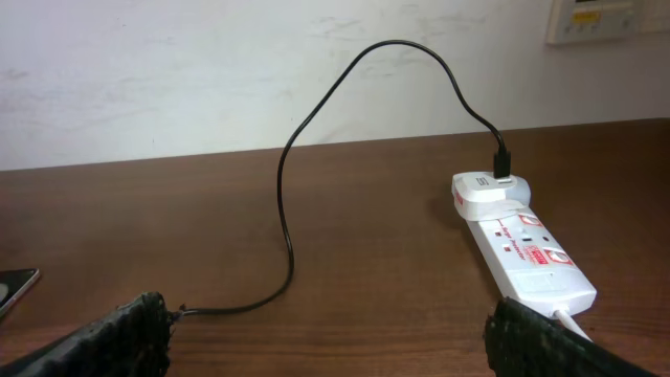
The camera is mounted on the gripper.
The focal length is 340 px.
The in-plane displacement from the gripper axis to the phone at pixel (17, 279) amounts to 13.7 inches left and 6.9 inches down.
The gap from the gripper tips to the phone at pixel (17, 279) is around 17.7 inches.
